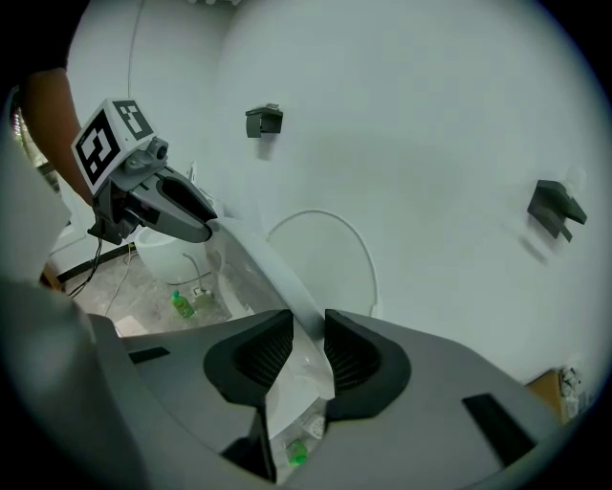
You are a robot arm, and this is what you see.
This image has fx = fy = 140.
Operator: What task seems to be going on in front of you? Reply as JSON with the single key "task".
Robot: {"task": "handling a curved white object with two grippers"}
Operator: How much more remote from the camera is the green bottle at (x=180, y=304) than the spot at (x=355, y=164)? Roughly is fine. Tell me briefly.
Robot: About 22cm further away.
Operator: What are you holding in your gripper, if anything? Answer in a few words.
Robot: A curved white object's edge
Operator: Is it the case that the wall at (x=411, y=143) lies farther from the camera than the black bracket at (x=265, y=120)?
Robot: No.
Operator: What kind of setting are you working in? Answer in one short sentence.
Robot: You are in an indoor room with plain white walls and a grey floor.
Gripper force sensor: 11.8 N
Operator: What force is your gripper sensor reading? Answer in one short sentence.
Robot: The gripper force sensor reads 11.8 N.
